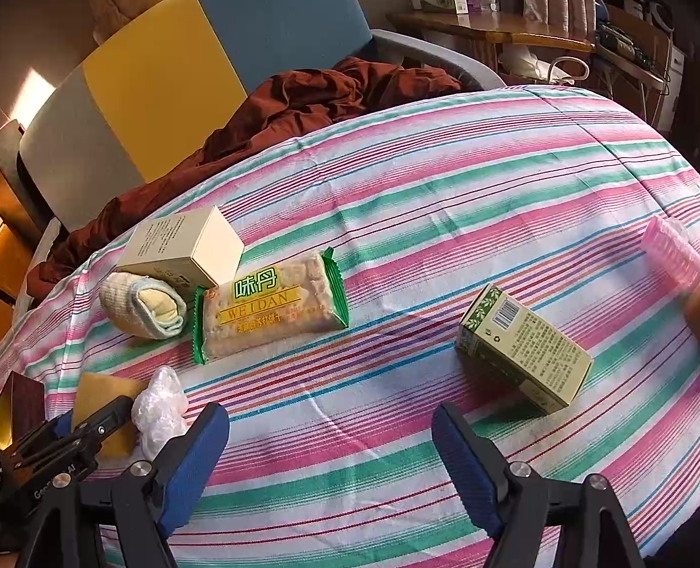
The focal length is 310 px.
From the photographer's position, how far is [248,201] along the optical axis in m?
0.282

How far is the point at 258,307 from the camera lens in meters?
0.188

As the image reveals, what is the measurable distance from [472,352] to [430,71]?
1.615ft

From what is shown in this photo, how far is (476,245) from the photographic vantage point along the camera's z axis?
0.658 feet

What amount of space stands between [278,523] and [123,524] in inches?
4.69

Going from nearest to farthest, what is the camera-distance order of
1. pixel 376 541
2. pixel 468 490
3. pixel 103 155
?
pixel 468 490, pixel 376 541, pixel 103 155

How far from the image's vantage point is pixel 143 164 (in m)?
0.692

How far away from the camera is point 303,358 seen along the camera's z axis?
7.19 inches

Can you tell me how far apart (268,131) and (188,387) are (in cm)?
35.2

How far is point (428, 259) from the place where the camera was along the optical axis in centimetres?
20.1

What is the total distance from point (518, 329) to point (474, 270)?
6.6cm

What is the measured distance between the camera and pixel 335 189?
26.2 centimetres

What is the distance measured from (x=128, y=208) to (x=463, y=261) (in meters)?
0.405

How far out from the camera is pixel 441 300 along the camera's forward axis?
0.607ft

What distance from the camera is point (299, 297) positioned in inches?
7.33

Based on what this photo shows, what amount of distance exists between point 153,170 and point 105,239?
20.20 inches

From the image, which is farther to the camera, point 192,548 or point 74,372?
point 74,372

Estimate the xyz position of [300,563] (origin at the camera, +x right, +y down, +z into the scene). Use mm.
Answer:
(-24, 148, 111)

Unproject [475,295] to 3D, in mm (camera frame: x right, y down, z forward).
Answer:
(79, 5, 182)

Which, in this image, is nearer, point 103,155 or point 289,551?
point 289,551

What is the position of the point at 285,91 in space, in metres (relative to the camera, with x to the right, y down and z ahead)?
(-0.099, -0.324, 0.426)

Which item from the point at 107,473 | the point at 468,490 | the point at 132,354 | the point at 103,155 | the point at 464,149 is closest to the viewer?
the point at 468,490

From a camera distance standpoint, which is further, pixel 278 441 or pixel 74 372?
pixel 74 372
